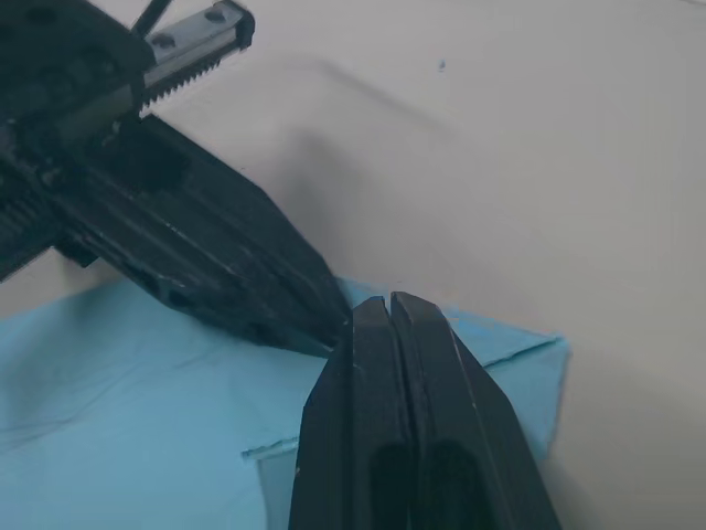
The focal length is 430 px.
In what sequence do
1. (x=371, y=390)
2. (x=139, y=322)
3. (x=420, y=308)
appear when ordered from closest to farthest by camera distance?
(x=371, y=390) < (x=420, y=308) < (x=139, y=322)

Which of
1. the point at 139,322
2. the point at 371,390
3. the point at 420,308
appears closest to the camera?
the point at 371,390

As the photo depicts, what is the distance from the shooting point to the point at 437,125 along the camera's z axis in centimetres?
16.0

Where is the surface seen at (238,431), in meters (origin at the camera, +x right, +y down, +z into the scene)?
(-0.026, 0.038, 0.096)

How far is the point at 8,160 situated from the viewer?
8.7cm

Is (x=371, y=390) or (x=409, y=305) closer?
(x=371, y=390)

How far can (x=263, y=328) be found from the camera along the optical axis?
9.5cm

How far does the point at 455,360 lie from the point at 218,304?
5.0 cm

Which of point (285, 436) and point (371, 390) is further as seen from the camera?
point (285, 436)

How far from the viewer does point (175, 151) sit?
4.06 inches

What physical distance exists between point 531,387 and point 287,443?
0.05 meters

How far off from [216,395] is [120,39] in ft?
0.28

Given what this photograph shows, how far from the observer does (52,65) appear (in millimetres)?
85

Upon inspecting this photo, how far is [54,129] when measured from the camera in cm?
8.5

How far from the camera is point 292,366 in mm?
101

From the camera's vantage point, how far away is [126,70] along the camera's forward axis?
9.5 centimetres

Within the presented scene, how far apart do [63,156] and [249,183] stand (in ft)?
0.13

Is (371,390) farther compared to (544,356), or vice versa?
(544,356)

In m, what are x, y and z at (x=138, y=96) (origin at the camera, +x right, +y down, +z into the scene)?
(-0.051, -0.039, 0.100)

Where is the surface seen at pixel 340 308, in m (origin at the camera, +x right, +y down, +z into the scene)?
(-0.003, 0.010, 0.096)

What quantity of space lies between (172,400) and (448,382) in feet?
0.23

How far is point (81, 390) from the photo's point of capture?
109 millimetres

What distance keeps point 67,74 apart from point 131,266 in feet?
0.13
